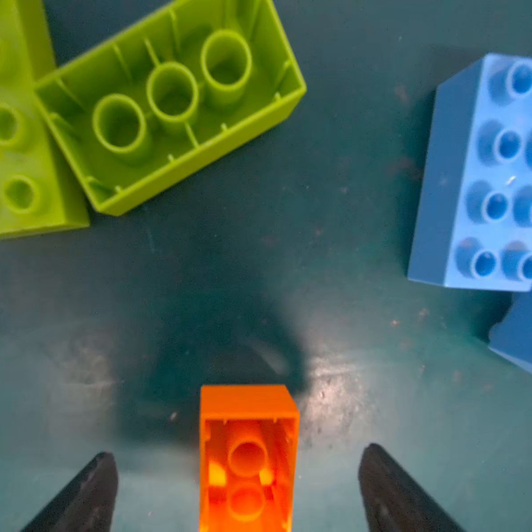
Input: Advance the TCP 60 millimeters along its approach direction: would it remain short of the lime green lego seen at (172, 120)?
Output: nope
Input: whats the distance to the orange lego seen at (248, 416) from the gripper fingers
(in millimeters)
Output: approx. 13 millimeters
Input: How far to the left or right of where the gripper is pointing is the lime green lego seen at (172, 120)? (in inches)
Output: left 0.6 inches
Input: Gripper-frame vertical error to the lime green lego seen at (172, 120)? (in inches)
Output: up 3.5 inches
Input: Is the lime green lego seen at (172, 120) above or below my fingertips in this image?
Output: above
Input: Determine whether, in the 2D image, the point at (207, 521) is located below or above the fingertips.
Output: below
